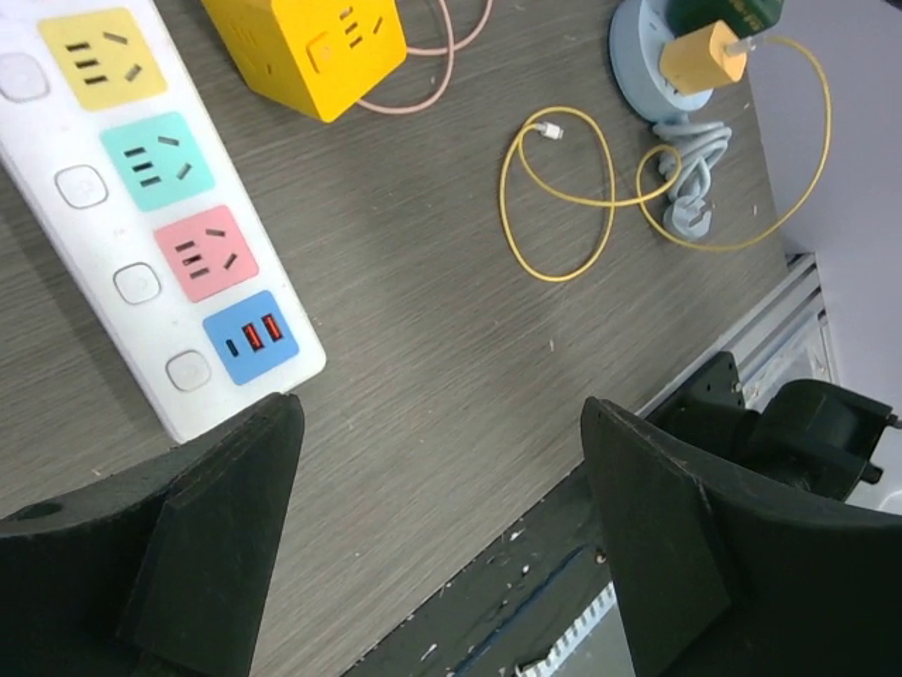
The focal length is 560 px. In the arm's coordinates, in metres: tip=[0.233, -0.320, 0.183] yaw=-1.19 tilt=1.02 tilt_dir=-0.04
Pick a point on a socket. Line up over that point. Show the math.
Socket: pixel (99, 48)
Where the gripper would land: (281, 382)
Error right in the image ≈ -0.075 m
Error up in the image ≈ 0.133 m
Image right, in the arm's axes = (cos(yaw), sin(yaw)) = (cos(-1.19), sin(-1.19)) = (0.372, -0.928)
Image up, in the arm's axes = (-sin(yaw), cos(yaw)) = (0.928, 0.372)
Move = error right × image right + error up × image up = -0.075 × (0.372, -0.928) + 0.133 × (0.928, 0.372) = (0.096, 0.119) m
Goal = tip + move = (0.233, -0.320) + (0.096, 0.119) = (0.329, -0.201) m
Length of the move = √(0.096² + 0.119²) = 0.153 m
Lined up already (within 0.02 m)? 0.153 ≥ 0.02, so no
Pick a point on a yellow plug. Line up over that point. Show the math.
Yellow plug: pixel (312, 55)
Where the gripper would land: (281, 382)
Error right in the image ≈ -0.001 m
Error up in the image ≈ 0.136 m
Image right, in the arm's axes = (cos(yaw), sin(yaw)) = (cos(-1.19), sin(-1.19)) = (0.372, -0.928)
Image up, in the arm's axes = (-sin(yaw), cos(yaw)) = (0.928, 0.372)
Move = error right × image right + error up × image up = -0.001 × (0.372, -0.928) + 0.136 × (0.928, 0.372) = (0.126, 0.052) m
Goal = tip + move = (0.233, -0.320) + (0.126, 0.052) = (0.359, -0.268) m
Length of the move = √(0.126² + 0.052²) = 0.136 m
Lined up already (within 0.02 m)? 0.136 ≥ 0.02, so no
